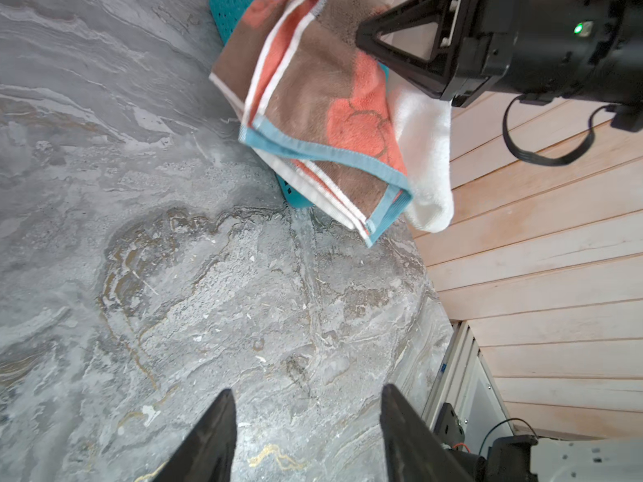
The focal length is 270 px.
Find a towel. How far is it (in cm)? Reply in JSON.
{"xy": [303, 88], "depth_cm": 23.7}
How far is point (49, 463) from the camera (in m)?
0.171
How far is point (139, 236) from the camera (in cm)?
23.7
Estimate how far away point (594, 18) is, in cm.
16.7
